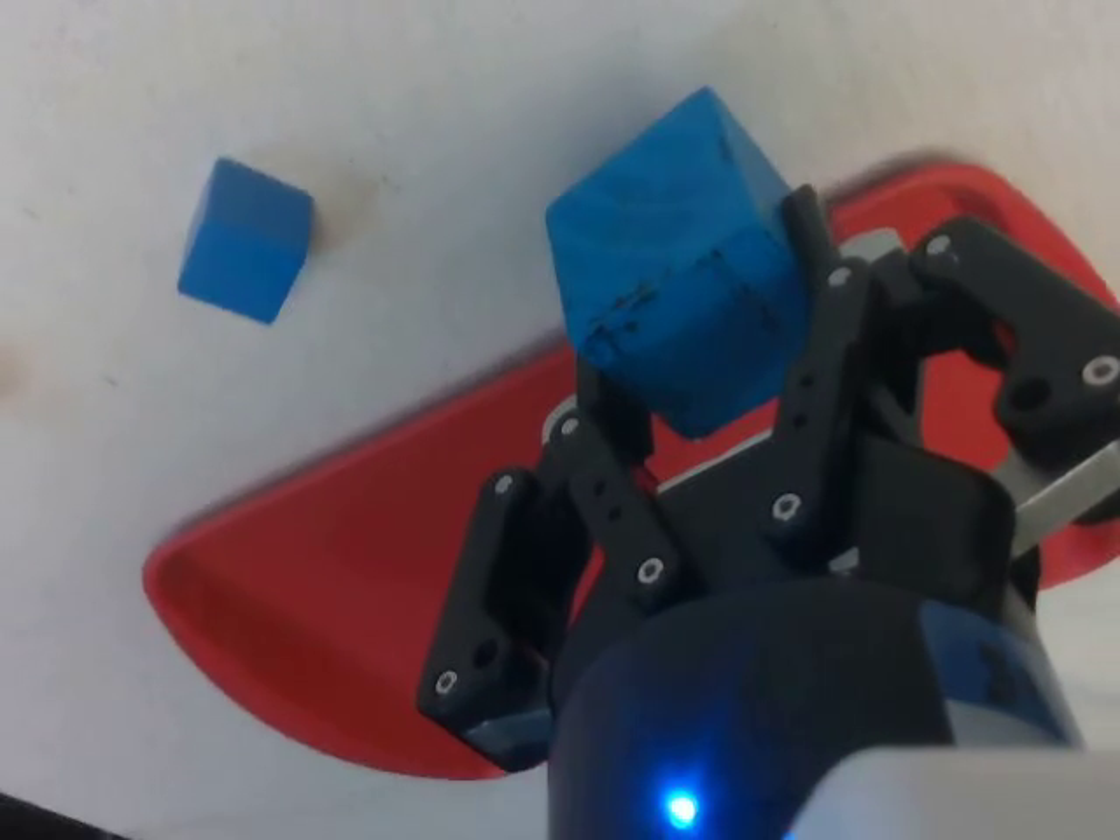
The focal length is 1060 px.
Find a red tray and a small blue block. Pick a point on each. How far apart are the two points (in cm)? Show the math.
Red tray: at (301, 595), depth: about 45.6 cm
Small blue block: at (251, 231), depth: about 28.8 cm
Offset across the image: about 12.6 cm
Depth offset = 45.6 - 28.8 = 16.8 cm
Distance = sqrt(offset across the image^2 + depth offset^2) = sqrt(12.6^2 + 16.8^2) = 21.0 cm
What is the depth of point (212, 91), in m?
0.28
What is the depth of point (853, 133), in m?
0.31
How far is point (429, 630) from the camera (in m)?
0.49
